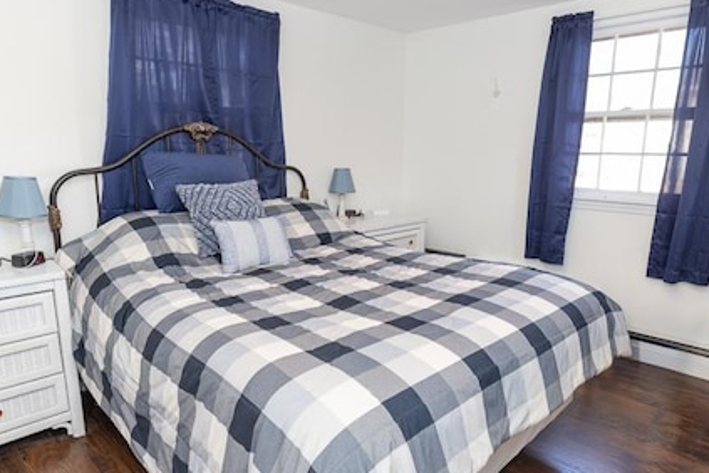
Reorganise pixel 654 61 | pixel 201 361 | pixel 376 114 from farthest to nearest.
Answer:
1. pixel 376 114
2. pixel 654 61
3. pixel 201 361

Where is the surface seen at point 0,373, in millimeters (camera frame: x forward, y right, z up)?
(2063, -1447, -565)

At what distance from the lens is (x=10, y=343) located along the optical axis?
2.06 m

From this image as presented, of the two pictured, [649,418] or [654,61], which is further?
[654,61]

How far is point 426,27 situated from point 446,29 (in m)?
0.17

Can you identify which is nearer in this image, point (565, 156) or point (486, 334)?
point (486, 334)

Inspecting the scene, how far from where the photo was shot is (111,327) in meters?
1.97

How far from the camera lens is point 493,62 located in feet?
11.9

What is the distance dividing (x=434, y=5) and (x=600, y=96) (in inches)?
50.0

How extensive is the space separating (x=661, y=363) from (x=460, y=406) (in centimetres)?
226

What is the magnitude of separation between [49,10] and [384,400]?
2521 mm

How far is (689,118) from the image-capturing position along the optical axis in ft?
8.84

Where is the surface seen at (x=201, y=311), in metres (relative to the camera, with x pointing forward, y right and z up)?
(1.76, -0.54, -0.27)

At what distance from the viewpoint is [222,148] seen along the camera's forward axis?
10.2ft

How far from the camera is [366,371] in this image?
4.29 feet

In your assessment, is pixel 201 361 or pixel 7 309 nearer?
pixel 201 361

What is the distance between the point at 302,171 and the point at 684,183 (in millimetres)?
2458

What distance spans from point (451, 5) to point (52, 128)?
2543mm

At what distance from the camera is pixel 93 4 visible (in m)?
2.62

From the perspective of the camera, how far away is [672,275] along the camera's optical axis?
2794 mm

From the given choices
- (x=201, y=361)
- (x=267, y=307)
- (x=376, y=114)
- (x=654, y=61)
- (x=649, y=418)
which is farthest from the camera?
(x=376, y=114)

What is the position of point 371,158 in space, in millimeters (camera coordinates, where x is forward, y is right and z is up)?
(4092, 151, 649)

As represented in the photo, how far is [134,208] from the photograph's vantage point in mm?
2816
